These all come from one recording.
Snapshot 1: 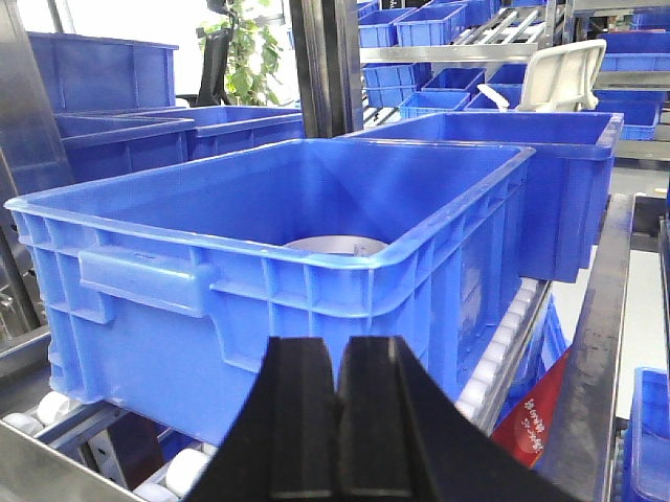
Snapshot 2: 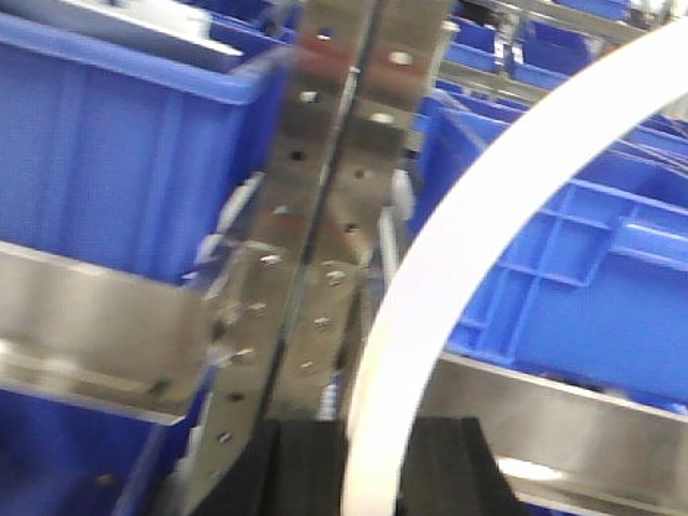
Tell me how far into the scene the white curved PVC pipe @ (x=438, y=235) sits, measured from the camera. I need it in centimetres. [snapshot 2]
approx. 9.8 centimeters
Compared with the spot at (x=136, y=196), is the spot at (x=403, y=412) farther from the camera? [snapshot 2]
no
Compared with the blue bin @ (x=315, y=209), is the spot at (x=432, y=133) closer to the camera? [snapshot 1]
no
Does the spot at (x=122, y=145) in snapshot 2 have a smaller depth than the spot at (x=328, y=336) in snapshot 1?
no
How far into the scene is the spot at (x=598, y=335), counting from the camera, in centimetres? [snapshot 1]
approx. 47.9 centimeters
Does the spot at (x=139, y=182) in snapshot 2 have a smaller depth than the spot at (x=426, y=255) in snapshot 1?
no
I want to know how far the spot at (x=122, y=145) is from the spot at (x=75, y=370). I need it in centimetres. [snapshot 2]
approx. 16.4 centimeters
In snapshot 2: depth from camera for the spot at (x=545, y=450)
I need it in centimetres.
approx. 56.7 centimeters
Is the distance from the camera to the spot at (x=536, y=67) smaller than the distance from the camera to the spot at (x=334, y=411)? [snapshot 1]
no
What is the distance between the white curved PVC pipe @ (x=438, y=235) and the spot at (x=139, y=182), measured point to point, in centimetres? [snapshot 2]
approx. 43.6 centimeters
